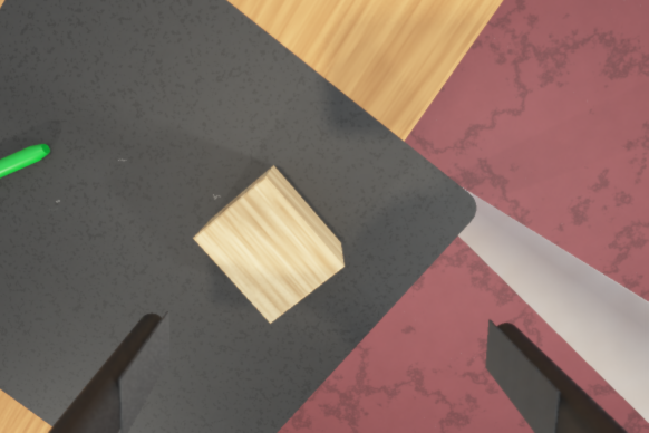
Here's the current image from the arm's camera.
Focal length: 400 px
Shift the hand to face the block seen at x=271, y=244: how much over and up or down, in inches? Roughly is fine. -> 1 in to the left and 1 in up.
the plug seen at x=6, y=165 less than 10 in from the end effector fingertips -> Yes.
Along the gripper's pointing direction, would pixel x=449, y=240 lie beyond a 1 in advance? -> Yes.
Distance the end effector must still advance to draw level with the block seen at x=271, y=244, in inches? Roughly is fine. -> 2 in.
